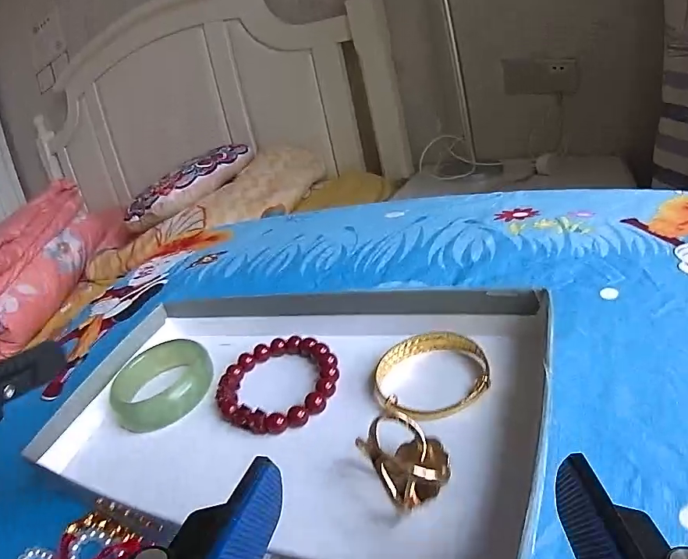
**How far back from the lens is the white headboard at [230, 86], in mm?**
1284 millimetres

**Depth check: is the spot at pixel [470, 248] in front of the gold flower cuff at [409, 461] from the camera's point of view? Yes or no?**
no

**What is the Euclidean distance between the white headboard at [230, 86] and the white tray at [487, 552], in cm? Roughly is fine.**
137 centimetres

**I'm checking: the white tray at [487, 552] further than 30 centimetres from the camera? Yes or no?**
no

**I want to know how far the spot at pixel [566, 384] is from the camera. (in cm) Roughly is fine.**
22 centimetres

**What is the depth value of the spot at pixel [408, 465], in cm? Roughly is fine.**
18 centimetres

